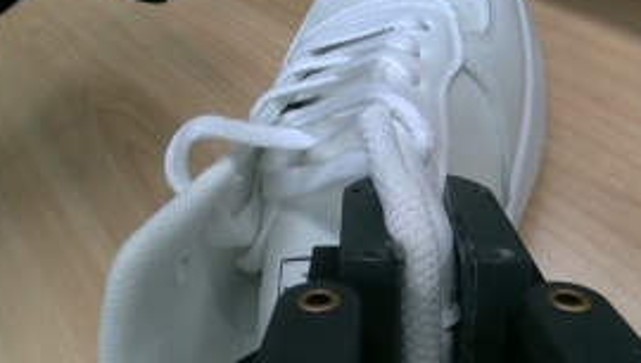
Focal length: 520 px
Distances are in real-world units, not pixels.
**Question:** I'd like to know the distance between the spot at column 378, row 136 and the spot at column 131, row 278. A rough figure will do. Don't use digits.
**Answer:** five centimetres

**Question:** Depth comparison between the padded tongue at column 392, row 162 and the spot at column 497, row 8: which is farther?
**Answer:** the spot at column 497, row 8

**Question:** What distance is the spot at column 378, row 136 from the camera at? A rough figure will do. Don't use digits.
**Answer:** nine centimetres

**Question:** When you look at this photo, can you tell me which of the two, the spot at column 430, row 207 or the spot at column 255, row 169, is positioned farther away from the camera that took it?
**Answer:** the spot at column 255, row 169

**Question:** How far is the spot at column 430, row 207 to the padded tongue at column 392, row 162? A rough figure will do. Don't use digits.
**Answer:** one centimetre

